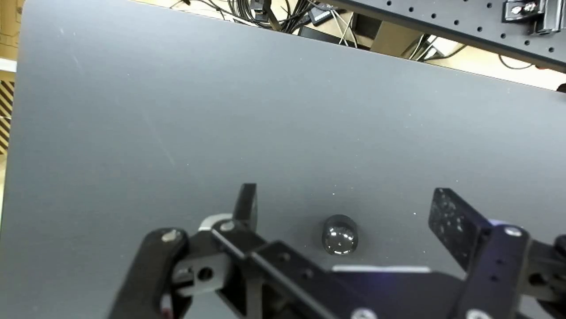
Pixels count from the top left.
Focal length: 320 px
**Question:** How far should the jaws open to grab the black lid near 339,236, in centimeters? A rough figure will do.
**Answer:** Around 5 cm

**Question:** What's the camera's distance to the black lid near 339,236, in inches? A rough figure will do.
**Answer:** Around 18 in

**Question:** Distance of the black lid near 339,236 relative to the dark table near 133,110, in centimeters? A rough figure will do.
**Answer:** Around 38 cm

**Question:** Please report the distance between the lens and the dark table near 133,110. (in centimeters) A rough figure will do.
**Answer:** Around 53 cm

